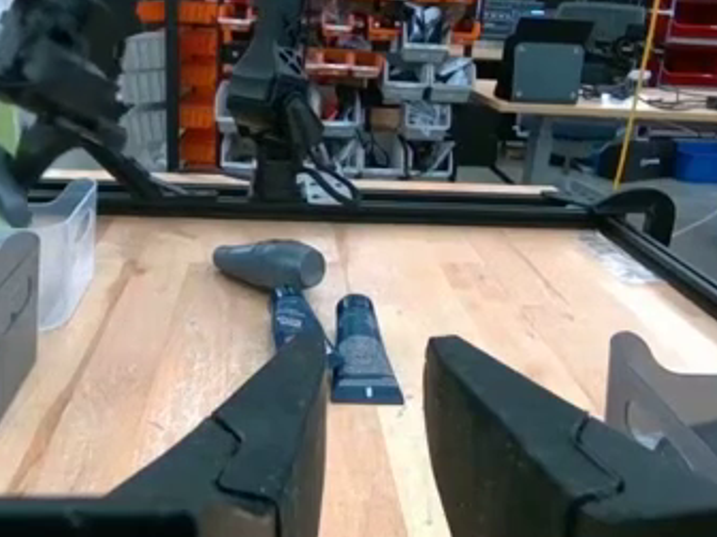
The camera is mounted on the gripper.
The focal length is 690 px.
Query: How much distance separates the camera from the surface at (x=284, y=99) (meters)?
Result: Approx. 0.695 m
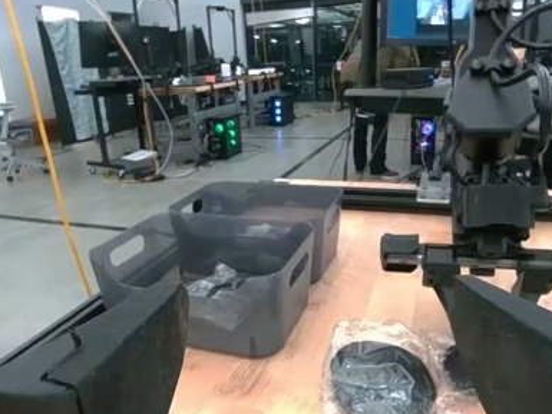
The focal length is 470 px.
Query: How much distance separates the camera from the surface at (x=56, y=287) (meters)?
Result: Approx. 2.233 m
